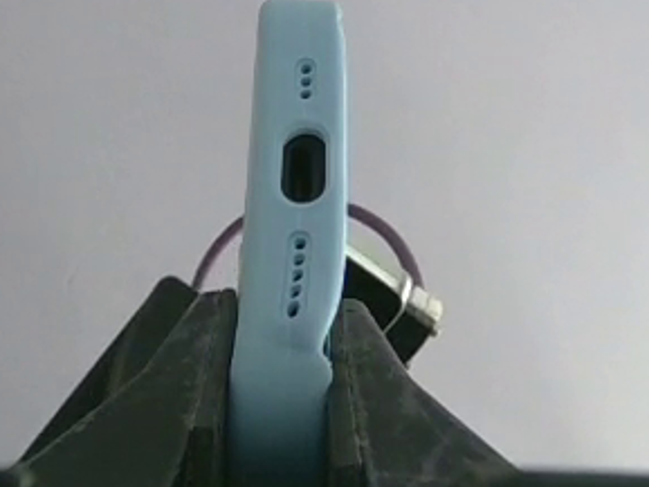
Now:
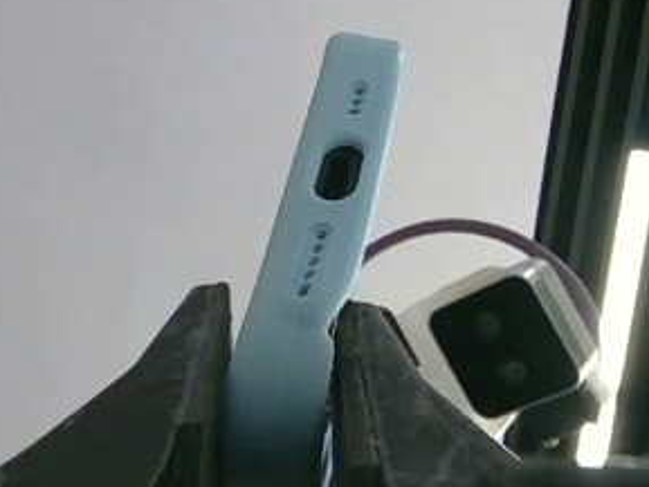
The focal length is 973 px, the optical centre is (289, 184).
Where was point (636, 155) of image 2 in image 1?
out of view
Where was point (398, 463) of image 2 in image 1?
on the gripper
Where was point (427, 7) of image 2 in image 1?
out of view
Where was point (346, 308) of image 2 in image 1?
on the gripper
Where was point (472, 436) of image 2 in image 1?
on the gripper
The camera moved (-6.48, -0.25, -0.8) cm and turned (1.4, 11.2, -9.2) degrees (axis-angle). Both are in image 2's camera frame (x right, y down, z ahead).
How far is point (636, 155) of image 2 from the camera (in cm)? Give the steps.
Same point in image 1: out of view, so can't triangulate
Depth by eye ≈ 261.2 cm
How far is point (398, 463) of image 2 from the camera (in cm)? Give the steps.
Same point in image 1: it moves with the camera, so can't triangulate
Depth by eye ≈ 8.0 cm
